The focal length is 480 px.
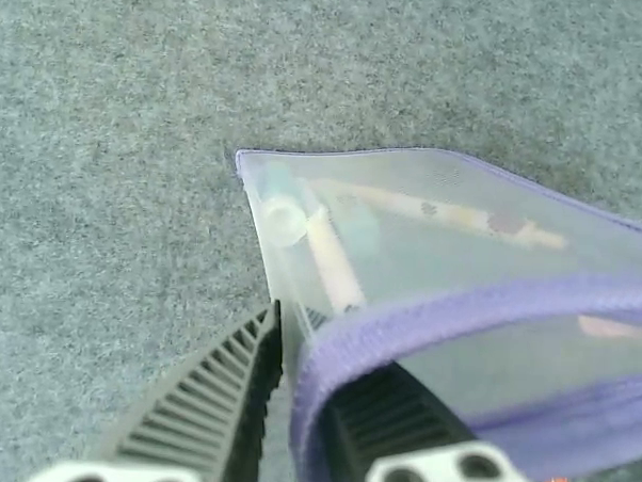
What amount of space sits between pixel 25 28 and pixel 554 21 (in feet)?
1.074

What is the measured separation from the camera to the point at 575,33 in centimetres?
31.3

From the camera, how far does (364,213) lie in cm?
25.5

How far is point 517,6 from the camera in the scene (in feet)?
1.023

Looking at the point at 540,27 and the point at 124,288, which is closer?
the point at 124,288

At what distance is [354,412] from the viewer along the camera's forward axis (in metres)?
0.095

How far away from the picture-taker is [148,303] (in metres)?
0.273

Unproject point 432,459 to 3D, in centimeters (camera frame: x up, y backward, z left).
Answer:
(-3.4, -7.6, -1.7)

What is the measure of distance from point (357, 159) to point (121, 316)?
0.529ft

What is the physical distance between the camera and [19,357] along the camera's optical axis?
26.4 cm

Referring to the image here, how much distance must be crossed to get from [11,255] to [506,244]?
27.0cm

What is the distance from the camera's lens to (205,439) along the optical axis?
0.273 ft

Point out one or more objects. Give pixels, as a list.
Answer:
- purple zip band (461, 307)
- translucent pouch (429, 250)

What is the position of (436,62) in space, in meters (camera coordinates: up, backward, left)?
(0.112, -0.303, -0.073)

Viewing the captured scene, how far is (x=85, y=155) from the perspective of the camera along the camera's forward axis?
0.912 feet

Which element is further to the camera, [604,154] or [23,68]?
[604,154]

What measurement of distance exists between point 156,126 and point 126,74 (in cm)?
3.6

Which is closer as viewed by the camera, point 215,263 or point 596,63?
point 215,263
